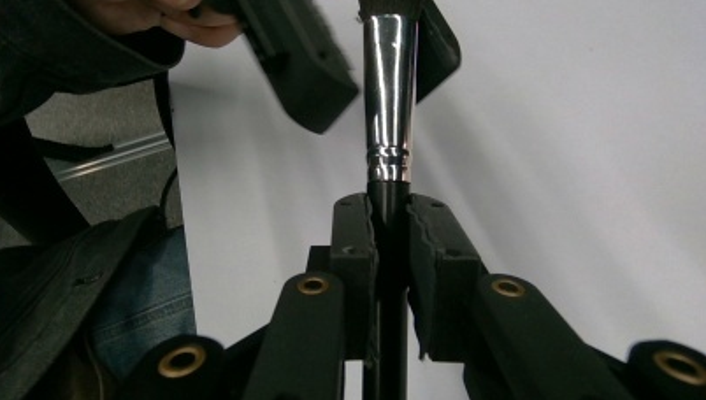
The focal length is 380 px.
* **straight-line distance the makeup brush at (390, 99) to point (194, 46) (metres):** 0.292
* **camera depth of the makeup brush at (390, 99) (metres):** 0.095
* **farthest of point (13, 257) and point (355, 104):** point (13, 257)
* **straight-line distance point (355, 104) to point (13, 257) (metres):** 0.312
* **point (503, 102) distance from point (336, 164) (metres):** 0.117
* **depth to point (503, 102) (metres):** 0.250
